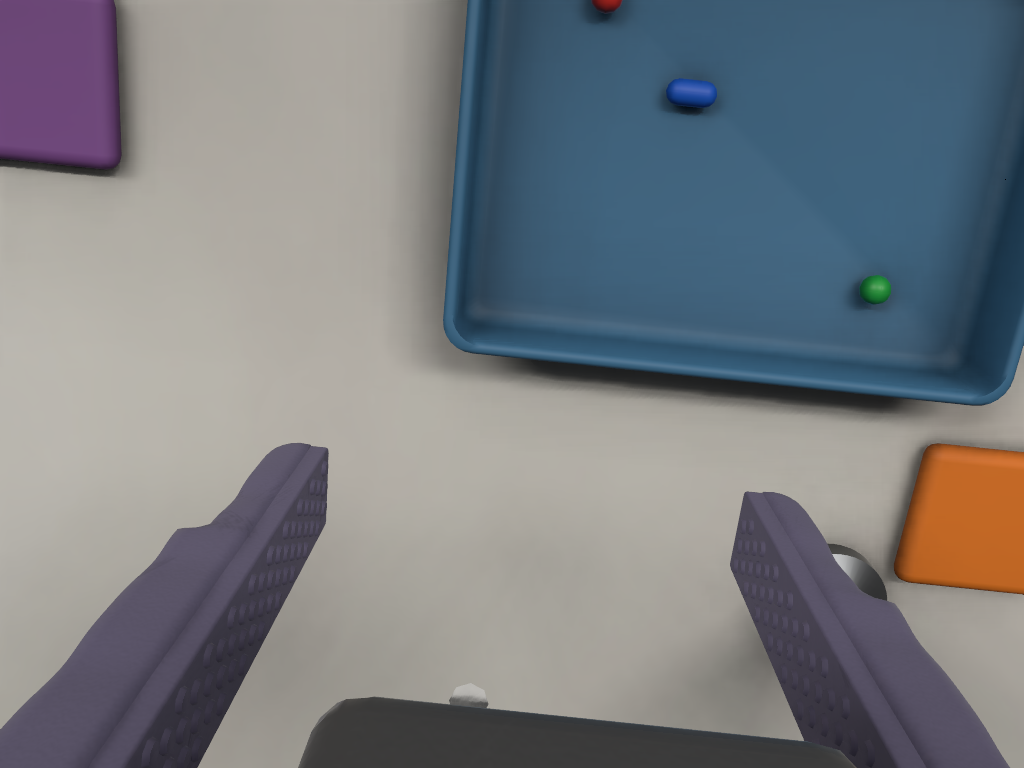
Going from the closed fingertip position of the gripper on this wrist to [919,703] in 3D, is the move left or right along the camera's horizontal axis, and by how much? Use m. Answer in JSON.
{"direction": "right", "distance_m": 0.046}

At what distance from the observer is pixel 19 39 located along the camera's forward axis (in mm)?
263

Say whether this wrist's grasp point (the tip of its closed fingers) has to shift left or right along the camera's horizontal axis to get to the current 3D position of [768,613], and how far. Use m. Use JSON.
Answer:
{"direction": "right", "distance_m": 0.039}

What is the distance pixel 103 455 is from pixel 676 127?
23.7cm

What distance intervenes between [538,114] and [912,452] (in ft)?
0.589

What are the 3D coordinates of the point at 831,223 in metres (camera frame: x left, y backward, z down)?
(-0.105, -0.278, -0.053)

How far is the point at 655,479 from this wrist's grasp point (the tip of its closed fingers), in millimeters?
153

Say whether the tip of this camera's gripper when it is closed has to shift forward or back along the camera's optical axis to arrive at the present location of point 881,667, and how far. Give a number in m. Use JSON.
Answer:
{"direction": "back", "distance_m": 0.057}

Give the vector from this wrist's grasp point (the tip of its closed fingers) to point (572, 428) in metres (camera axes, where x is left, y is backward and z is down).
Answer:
(-0.018, -0.140, -0.008)

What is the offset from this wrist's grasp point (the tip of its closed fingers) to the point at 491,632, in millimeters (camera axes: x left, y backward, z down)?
(12, -167, 74)

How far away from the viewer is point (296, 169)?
0.926 feet

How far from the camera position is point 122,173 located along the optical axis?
0.284 m

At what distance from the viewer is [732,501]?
314mm

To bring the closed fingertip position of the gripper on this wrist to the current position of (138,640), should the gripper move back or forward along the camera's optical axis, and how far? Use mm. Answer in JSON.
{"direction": "back", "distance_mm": 67}

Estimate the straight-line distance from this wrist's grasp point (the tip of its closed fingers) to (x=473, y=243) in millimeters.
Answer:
137

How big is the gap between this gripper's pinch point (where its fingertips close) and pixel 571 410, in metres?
0.140

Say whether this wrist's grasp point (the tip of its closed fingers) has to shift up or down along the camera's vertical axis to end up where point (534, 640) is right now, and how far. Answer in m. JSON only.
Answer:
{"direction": "down", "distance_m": 0.077}

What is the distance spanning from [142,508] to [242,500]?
0.209 meters

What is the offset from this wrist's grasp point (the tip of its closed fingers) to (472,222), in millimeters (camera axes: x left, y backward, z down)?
(17, -112, -78)

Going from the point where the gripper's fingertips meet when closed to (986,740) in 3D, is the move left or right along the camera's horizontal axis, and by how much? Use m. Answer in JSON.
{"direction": "right", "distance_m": 0.052}
